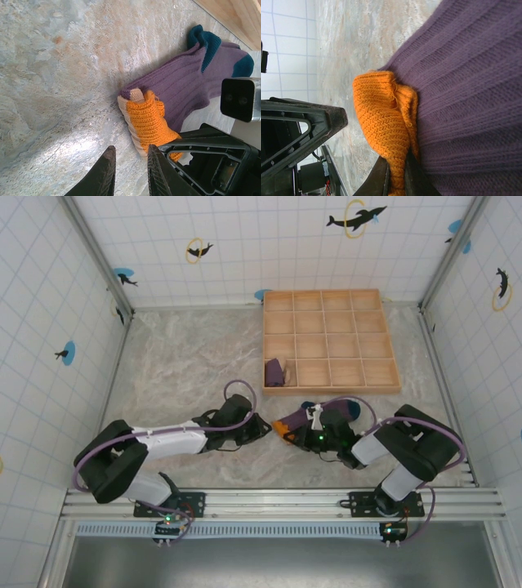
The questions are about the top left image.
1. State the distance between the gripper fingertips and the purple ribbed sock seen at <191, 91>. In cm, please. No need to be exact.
13cm
